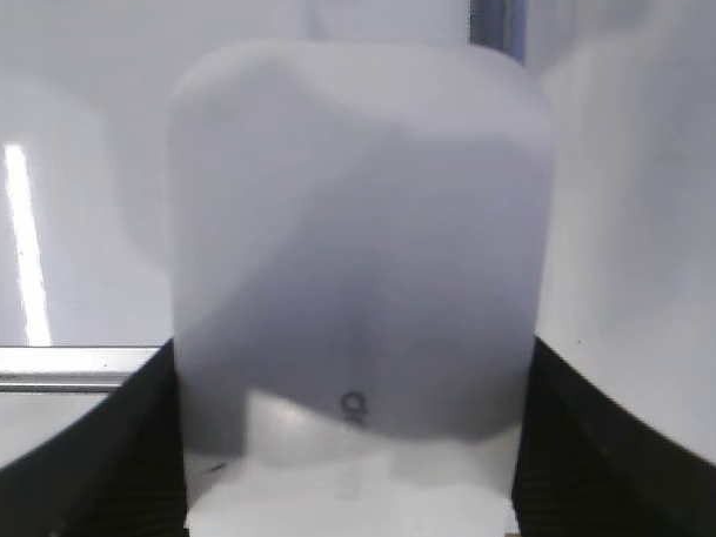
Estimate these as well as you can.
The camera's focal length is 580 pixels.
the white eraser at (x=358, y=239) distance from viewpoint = 0.094 meters.
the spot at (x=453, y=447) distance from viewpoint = 0.107 meters.
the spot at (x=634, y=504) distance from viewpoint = 0.066 meters.
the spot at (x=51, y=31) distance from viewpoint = 0.202 meters.
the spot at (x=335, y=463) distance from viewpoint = 0.107 meters.
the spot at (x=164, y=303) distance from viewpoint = 0.226 meters.
